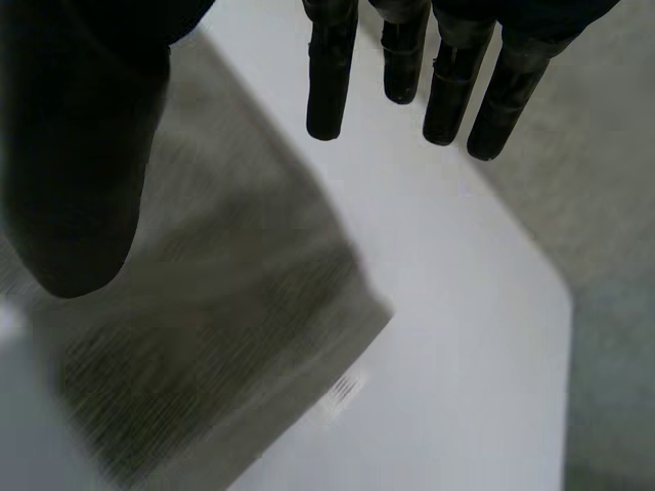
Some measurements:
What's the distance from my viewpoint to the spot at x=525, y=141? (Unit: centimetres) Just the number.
59.3
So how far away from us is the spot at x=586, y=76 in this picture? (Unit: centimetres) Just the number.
52.7
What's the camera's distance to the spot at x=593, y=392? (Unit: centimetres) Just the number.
69.0
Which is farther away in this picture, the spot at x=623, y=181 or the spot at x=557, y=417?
spot at x=623, y=181
